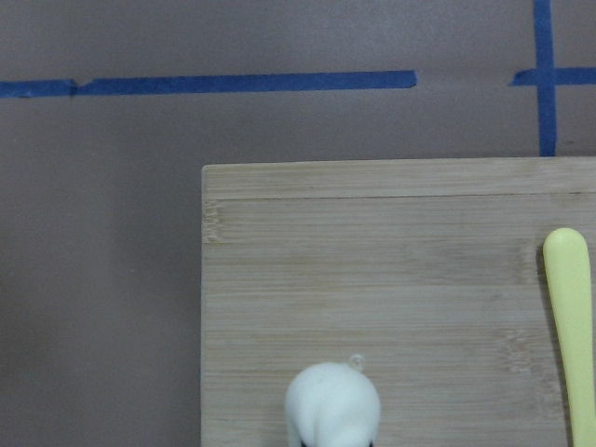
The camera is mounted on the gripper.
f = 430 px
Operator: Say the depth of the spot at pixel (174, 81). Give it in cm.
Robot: ~24.8 centimetres
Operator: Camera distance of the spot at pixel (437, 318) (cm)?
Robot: ~21.9 centimetres
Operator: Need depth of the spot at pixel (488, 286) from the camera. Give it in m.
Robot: ~0.219 metres
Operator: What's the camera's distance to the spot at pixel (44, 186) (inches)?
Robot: ~9.7 inches
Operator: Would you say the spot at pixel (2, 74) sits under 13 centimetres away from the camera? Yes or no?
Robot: no
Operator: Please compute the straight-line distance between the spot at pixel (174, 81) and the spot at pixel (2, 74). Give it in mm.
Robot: ~102 millimetres
